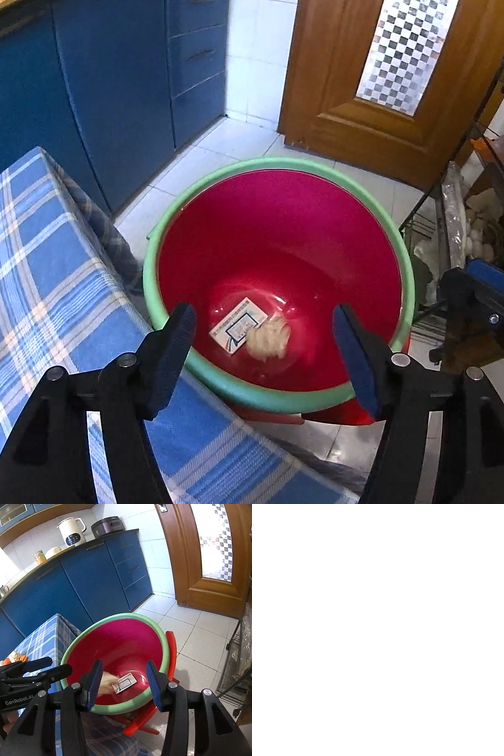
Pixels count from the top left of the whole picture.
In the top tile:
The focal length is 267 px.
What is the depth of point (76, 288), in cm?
15.6
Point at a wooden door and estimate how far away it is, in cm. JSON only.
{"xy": [394, 50], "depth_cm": 68.3}
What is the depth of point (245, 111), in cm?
121.9
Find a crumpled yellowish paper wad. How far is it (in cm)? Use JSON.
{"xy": [269, 337], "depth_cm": 38.7}
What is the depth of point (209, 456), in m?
0.110
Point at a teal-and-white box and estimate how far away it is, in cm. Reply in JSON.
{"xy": [237, 326], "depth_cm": 39.7}
